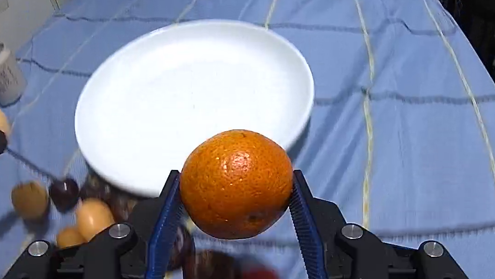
Input: Does the orange near (237, 184) measure narrower than 0.08 metres? Answer in JSON.
Output: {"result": true}
Input: To get to the blue checked cloth near (397, 77) in this view, which way must the orange near (237, 184) slide, left or right? Answer in JSON.
Output: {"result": "right"}
Input: From what you can see on screen, is the orange near (237, 184) up or down from the blue checked cloth near (397, 77)? Answer in JSON.
Output: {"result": "down"}
Input: Is the orange near (237, 184) farther from the camera than the blue checked cloth near (397, 77)? Answer farther if so, closer if not. Answer in JSON.
Output: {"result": "closer"}
